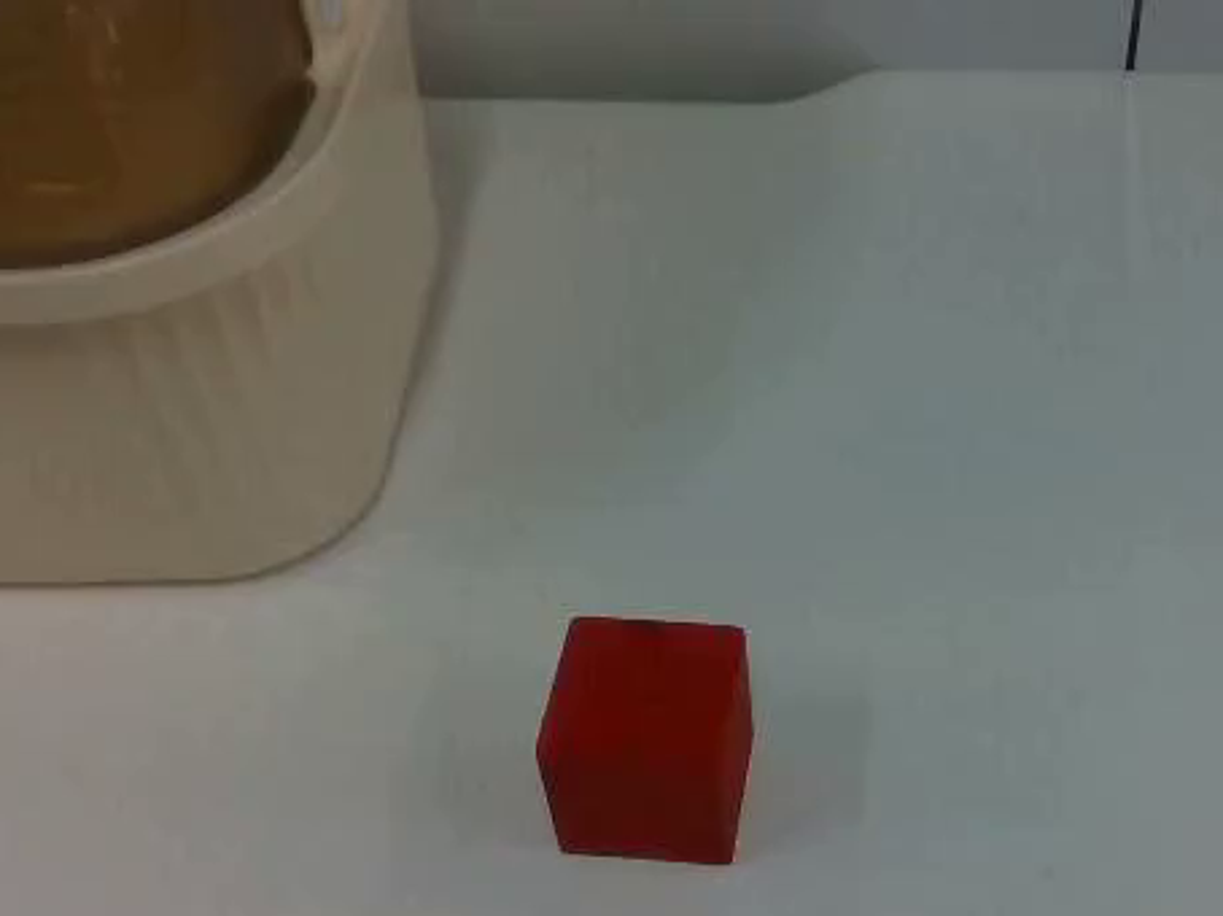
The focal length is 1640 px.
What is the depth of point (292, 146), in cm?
46.2
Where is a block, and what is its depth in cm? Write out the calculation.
Position in the image: (650, 715)
Opposite edges: (634, 855), (655, 624)
Apparent size = √((655 − 634)² + (855 − 624)²) = 232 px
Physical size ≈ 6.6 cm
Depth = focal length × physical size / apparent size = 1640 × 6.6 / 232 = 46.7 cm
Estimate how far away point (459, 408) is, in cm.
59.7
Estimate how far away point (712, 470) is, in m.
0.573
